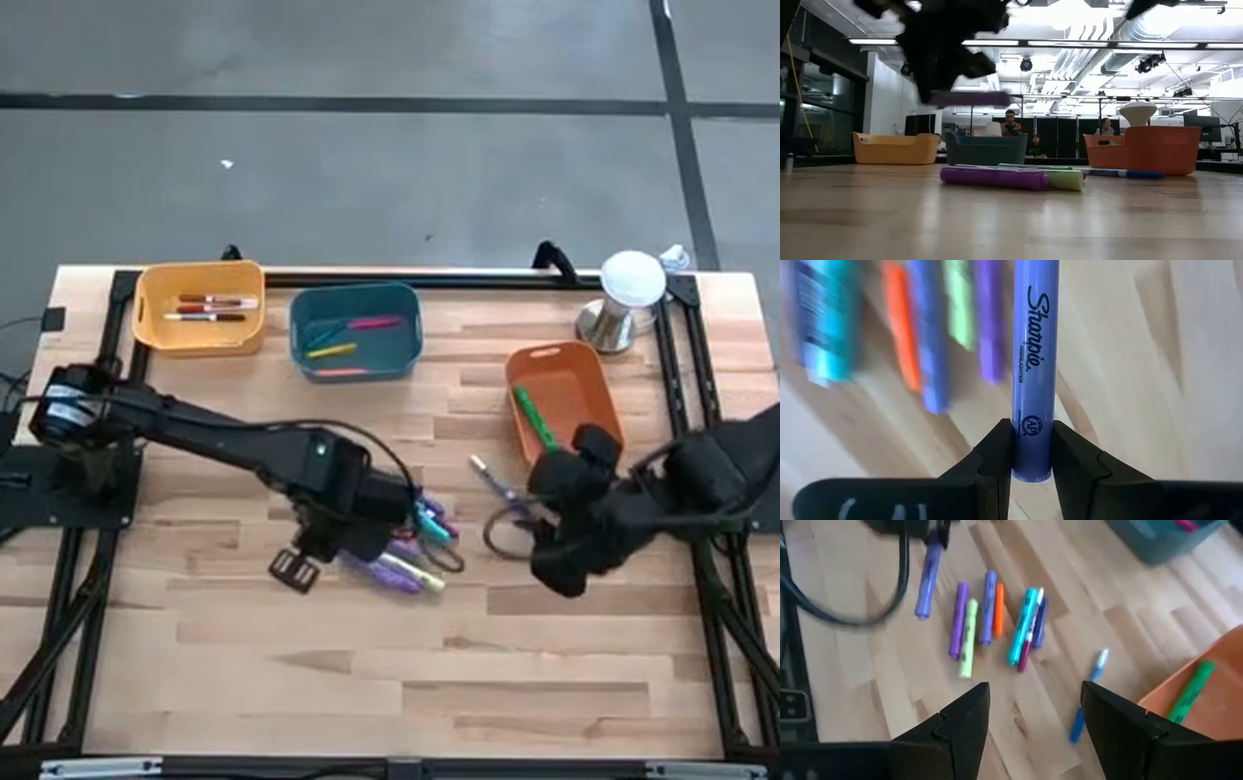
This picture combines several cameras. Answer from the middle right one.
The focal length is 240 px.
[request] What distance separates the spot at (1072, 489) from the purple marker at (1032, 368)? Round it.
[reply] Approx. 2 in
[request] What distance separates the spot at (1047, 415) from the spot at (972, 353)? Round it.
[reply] Approx. 4 in
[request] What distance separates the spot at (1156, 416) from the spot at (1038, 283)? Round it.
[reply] Approx. 8 in
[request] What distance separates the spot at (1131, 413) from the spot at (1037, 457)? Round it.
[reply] Approx. 6 in
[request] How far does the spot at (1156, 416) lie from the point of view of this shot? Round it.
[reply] Approx. 9 in
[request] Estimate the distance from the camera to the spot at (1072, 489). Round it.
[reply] Approx. 3 in
